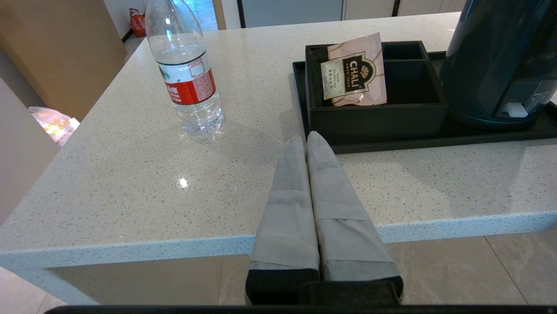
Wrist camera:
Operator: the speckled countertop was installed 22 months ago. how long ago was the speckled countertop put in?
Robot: 22 months ago
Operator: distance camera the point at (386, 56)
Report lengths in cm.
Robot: 39.9 cm
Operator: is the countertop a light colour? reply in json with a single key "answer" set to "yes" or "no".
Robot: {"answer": "yes"}
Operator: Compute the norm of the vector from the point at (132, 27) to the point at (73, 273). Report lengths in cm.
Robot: 338.4 cm
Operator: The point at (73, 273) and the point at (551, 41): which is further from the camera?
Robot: the point at (73, 273)
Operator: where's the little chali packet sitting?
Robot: it's in the black divided box on the counter.
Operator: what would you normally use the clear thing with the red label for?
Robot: it's normally used for holding a drink such as water.
